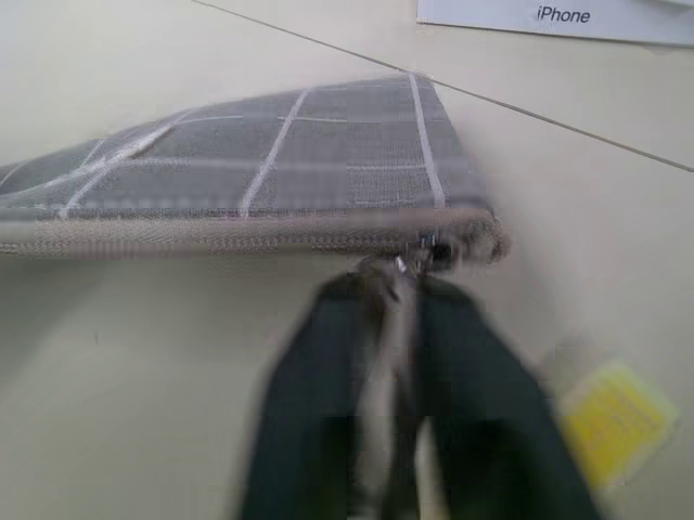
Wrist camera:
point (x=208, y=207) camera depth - 86 millimeters
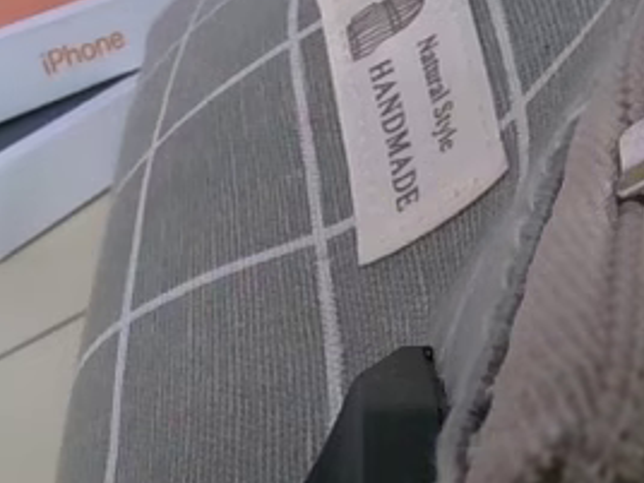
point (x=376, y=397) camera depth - 76 millimeters
